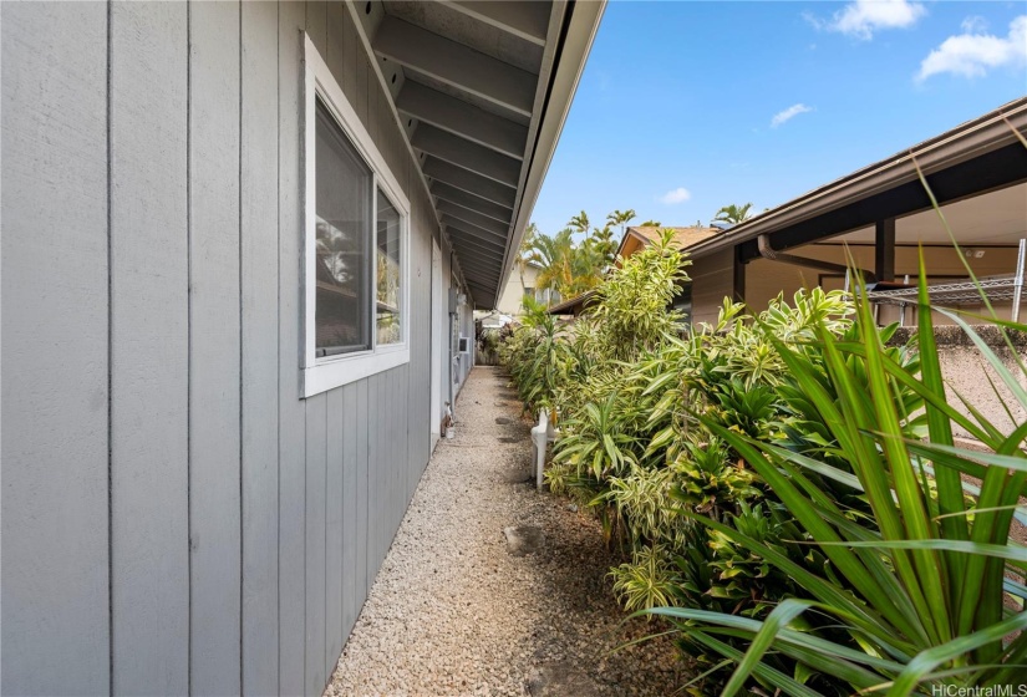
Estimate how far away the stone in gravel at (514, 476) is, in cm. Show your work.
Edge pixels: (500, 479), (533, 476)
Physical size ~ 35.9 cm
Size in pixels = sqrt((533 - 500)**2 + (479 - 476)**2) = 33 px
Focal length ~ 430 px
Distance = focal length * physical size / size in pixels = 430 * 35.9 / 33 = 467.8 cm
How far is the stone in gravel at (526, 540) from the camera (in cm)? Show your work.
Edge pixels: (504, 537), (545, 537)
Physical size ~ 31.4 cm
Size in pixels = 545 - 504 = 41 px
Distance = focal length * physical size / size in pixels = 430 * 31.4 / 41 = 329.3 cm
